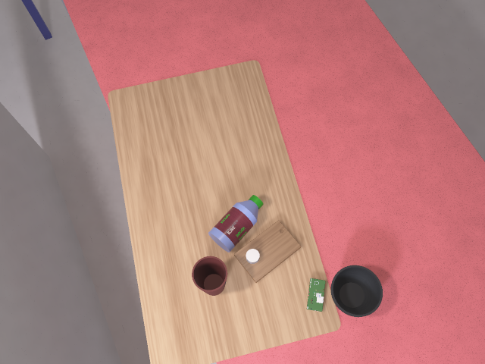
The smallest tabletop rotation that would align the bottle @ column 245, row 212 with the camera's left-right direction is 49 deg.
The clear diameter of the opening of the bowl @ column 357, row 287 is 3 inches.
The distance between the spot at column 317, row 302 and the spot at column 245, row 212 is 9 inches.
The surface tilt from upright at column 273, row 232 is 90 deg.
